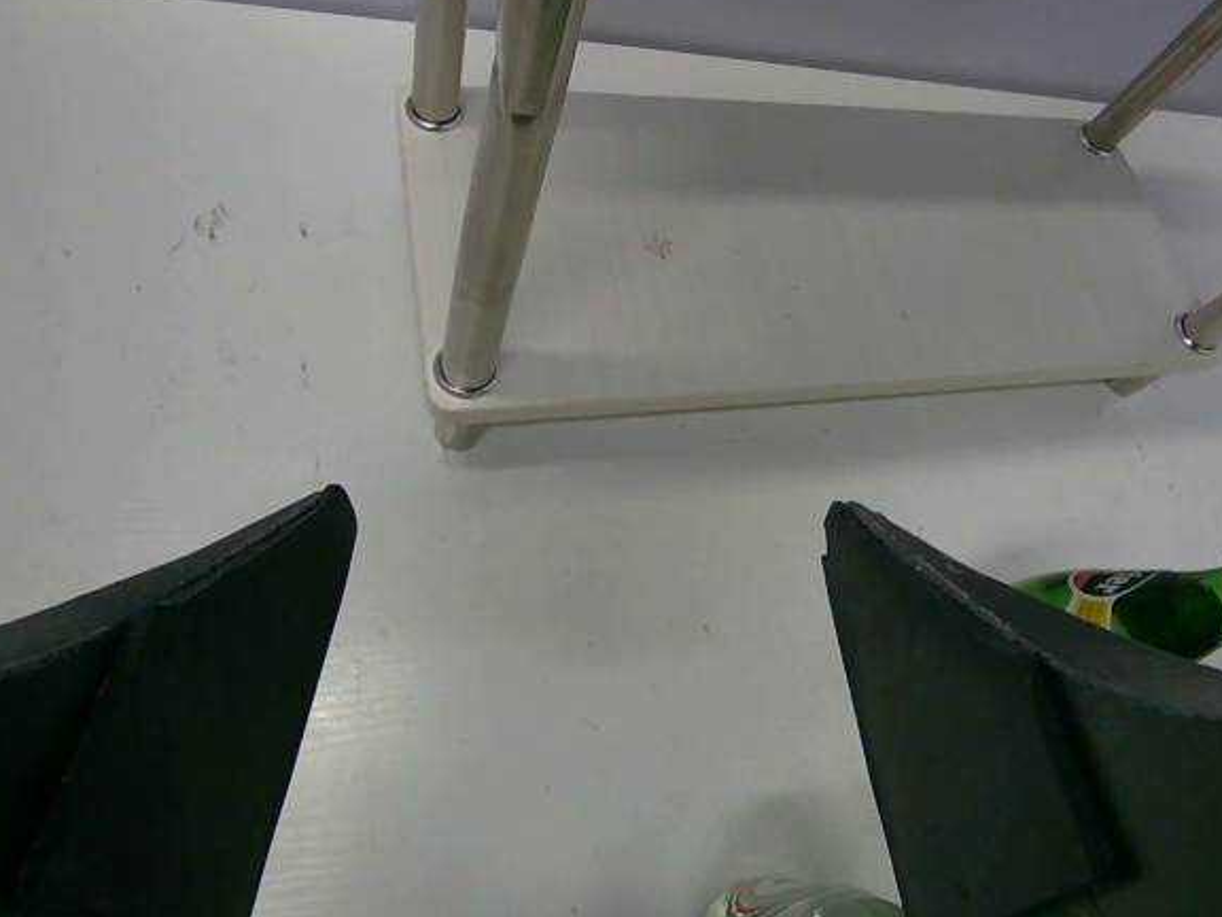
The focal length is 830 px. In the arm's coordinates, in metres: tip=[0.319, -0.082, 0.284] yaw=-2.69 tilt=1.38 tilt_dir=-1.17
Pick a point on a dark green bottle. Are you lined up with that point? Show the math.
Dark green bottle: at (1189, 614)
Where the gripper would land if it went straight down: (456, 723)
Gap right in the image ≈ 0.268 m
Gap up in the image ≈ 0.032 m
Image right, in the arm's axes = (cos(yaw), sin(yaw)) = (cos(-2.69), sin(-2.69)) = (-0.900, -0.436)
Image up, in the arm's axes = (-sin(yaw), cos(yaw)) = (0.436, -0.900)
Move = gap right × image right + gap up × image up = 0.268 × (-0.900, -0.436) + 0.032 × (0.436, -0.900) = (-0.227, -0.146) m
Target = tip + move = (0.319, -0.082) + (-0.227, -0.146) = (0.092, -0.228) m
Distance to move = √((-0.227)² + (-0.146)²) = 0.270 m
Lined up (within 0.02 m)? 0.270 ≥ 0.02, so no
